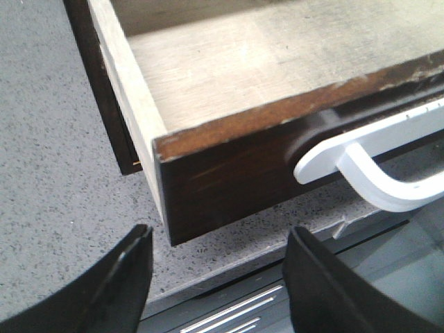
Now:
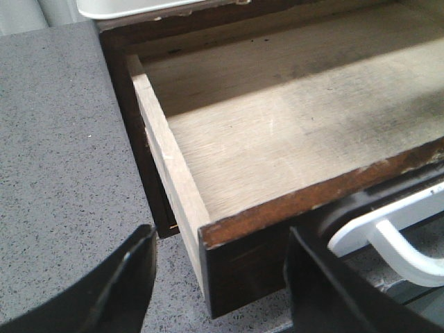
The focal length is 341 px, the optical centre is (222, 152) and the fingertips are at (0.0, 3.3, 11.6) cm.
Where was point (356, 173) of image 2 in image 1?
[332, 88]
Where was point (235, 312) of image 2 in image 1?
[199, 245]
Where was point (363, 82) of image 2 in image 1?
[343, 12]
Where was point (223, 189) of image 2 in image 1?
[187, 116]
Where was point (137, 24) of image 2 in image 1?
out of view
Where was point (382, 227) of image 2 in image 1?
[353, 153]
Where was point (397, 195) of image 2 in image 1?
[370, 119]
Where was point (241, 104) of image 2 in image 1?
[210, 27]
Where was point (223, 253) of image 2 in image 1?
[180, 169]
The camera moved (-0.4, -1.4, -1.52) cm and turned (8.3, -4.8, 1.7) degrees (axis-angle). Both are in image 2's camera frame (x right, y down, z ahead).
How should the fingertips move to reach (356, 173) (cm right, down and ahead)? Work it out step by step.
In image 1: (332, 88)
Lens distortion: small
Without the rotation = (332, 88) rotated by (-8.3, 4.8, -1.7) degrees = (361, 133)
Disparity in y = 133 − 173 = -40 px
Pixels from centre = 133 − 152 = -19 px
Depth = (focal length × move down − pixels from centre × move ahead) ÷ disparity = (341 × (-1.4) − (-19) × (-1.52)) ÷ (-40) = (-477.4 − 28.88) ÷ (-40) = -506.28 ÷ (-40) = 12.7 cm
Right of the camera = (x − centre x) × depth ÷ focal length = (356 − 222) × 12.7 ÷ 341 = 5.0 cm
Down from the camera = (y − centre y) × depth ÷ focal length = (173 − 152) × 12.7 ÷ 341 = 0.8 cm
From the fingertips = (right, down, depth) − fingertips = (5.0, 0.8, 12.7) − (0.0, 3.3, 11.6) = (5.0, -2.5, 1.1) cm
If I closed now, would that point be between the fingertips? no
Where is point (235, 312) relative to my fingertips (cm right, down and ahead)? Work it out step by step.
In image 1: (199, 245)
Lens distortion: small, but there's too little parallax to triangulate reliably
Depth by eye ≈ 28.3 cm
Right of the camera ≈ 1.1 cm
Down from the camera ≈ 13.1 cm
From the fingertips = (right, down, depth) − fingertips = (1.1, 13.1, 28.3) − (0.0, 3.3, 11.6) = (1.1, 9.8, 16.7) cm
If I closed now, would that point be between the fingertips? no
